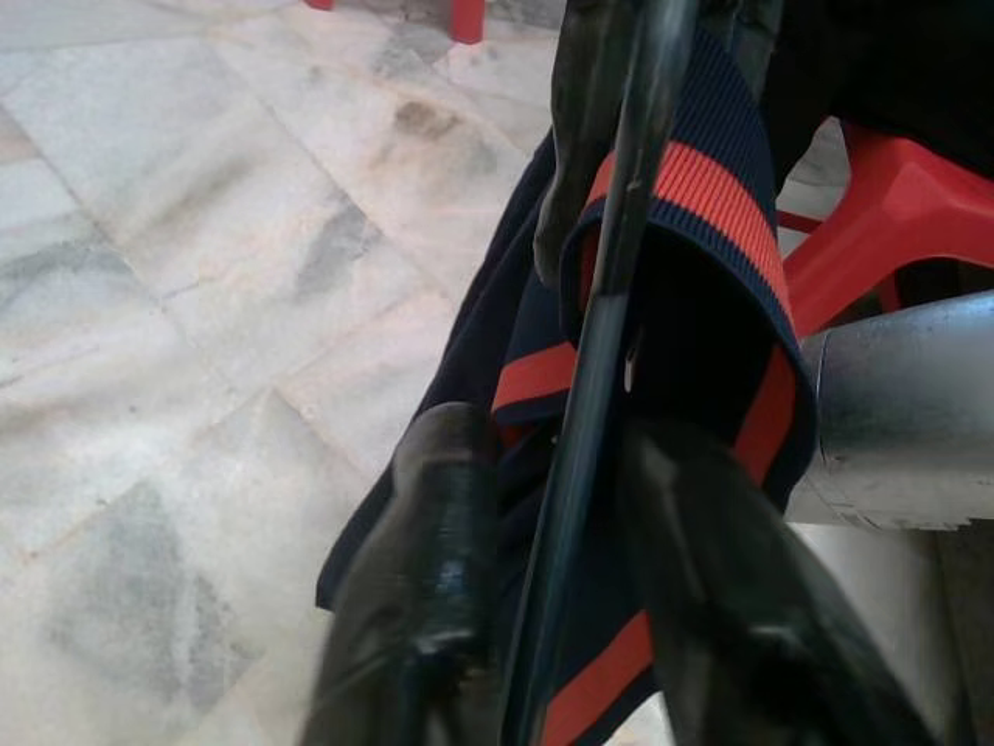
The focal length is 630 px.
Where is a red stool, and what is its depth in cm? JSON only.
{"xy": [909, 209], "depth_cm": 63.2}
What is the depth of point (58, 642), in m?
0.653
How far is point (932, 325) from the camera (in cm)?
25.5
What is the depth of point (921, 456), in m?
0.255
